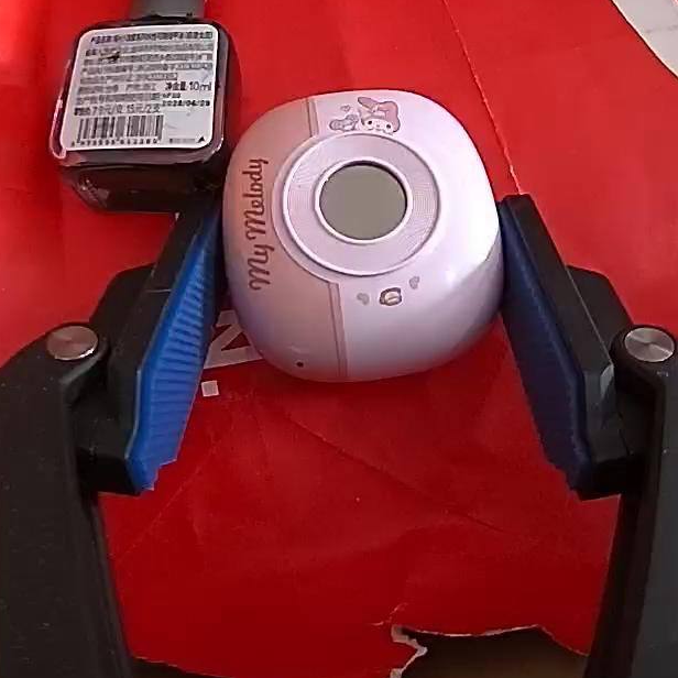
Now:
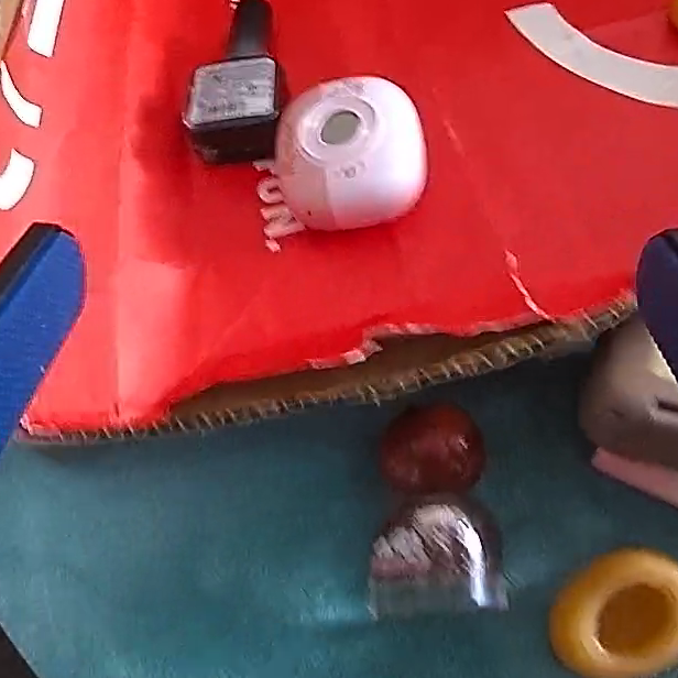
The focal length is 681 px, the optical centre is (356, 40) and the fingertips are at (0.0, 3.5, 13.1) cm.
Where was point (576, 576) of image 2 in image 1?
out of view
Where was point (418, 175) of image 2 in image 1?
[489, 287]
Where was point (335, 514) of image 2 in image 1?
out of view
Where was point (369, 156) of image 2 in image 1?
[421, 266]
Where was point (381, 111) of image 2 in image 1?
[440, 172]
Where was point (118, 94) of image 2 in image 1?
out of view
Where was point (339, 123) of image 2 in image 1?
[359, 189]
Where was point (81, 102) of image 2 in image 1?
out of view
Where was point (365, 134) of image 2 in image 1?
[416, 222]
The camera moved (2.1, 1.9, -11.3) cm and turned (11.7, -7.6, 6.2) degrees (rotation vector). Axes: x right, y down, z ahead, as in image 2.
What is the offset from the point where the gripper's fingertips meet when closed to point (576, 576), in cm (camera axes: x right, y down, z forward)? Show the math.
In image 1: out of view, so can't triangulate
Estimated depth ≈ 11.8 cm
Right of the camera ≈ 5.2 cm
Down from the camera ≈ 12.7 cm
From the fingertips = (right, down, depth) - fingertips = (5.2, 12.7, 11.8) - (0.0, 3.5, 13.1) = (5.2, 9.2, -1.3) cm
Would closing now pinch that exact spot? no
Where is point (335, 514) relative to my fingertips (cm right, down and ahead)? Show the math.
In image 1: out of view, so can't triangulate
Estimated depth ≈ 14.4 cm
Right of the camera ≈ -0.5 cm
Down from the camera ≈ 12.2 cm
From the fingertips = (right, down, depth) - fingertips = (-0.5, 12.2, 14.4) - (0.0, 3.5, 13.1) = (-0.5, 8.7, 1.3) cm
Would closing now pinch that exact spot? no
